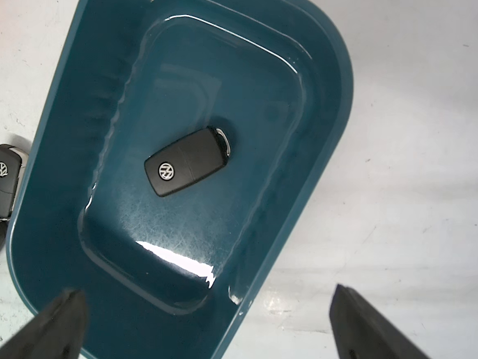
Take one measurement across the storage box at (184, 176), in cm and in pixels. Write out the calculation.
True size ~ 16.9 cm
Opposite edges: (44, 107), (291, 230)
Apparent size = sqrt((291 - 44)**2 + (230 - 107)**2) = 276 px
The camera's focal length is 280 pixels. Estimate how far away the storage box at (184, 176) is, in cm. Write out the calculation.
Depth = focal length * true size / apparent size = 280 * 16.9 / 276 = 17.1 cm
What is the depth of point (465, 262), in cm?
18.8
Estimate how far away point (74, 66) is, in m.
0.182
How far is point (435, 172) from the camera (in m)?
0.187
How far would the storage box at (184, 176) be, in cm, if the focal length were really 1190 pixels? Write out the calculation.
Depth = focal length * true size / apparent size = 1190 * 16.9 / 276 = 72.9 cm
